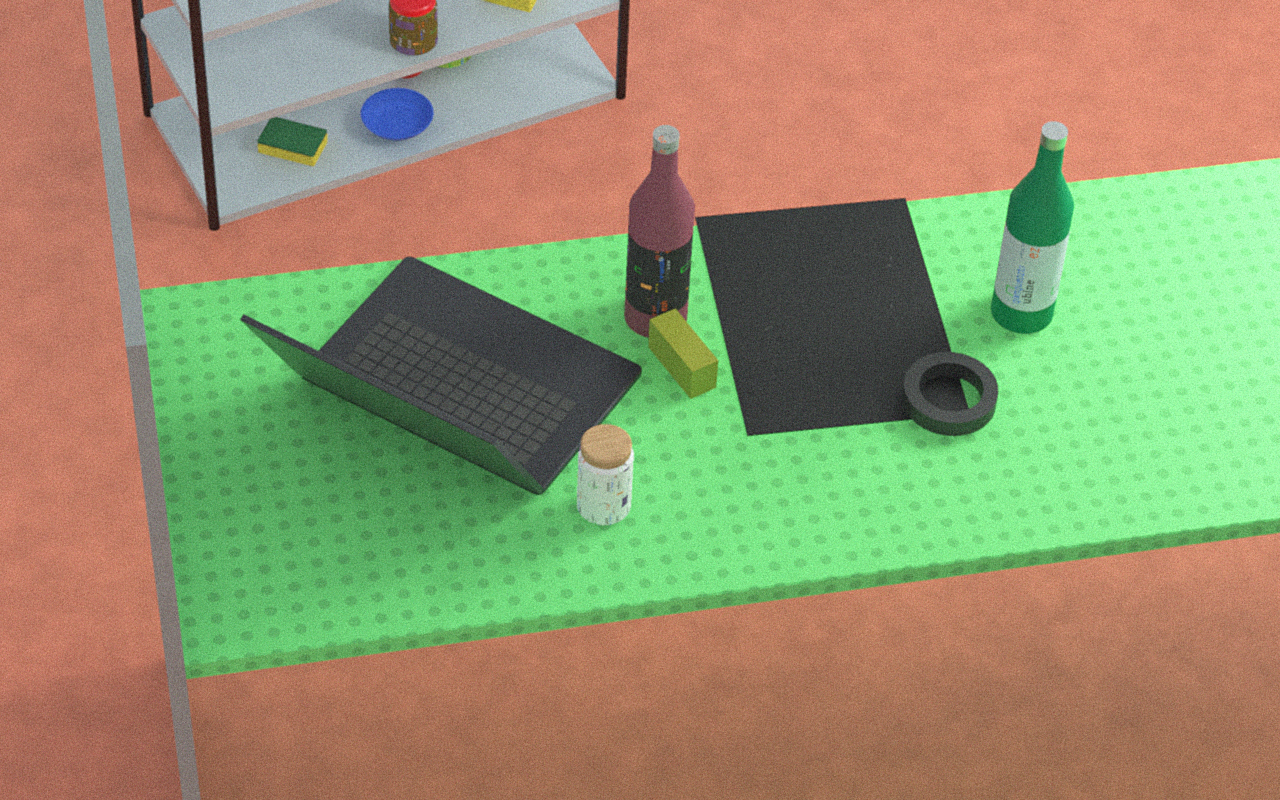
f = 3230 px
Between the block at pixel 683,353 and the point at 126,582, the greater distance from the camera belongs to the point at 126,582.
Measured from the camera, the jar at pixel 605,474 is 3.58m away.
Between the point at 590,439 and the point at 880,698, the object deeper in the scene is the point at 880,698.
